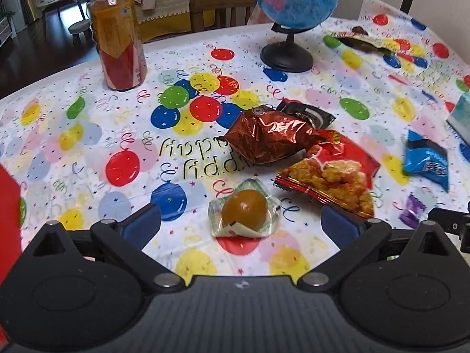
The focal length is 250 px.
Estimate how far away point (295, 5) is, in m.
0.313
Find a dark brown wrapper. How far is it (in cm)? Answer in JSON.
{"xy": [264, 135], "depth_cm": 24.1}
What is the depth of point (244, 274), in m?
0.202
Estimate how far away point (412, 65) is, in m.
0.455
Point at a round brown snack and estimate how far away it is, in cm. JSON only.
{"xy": [245, 206], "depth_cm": 21.7}
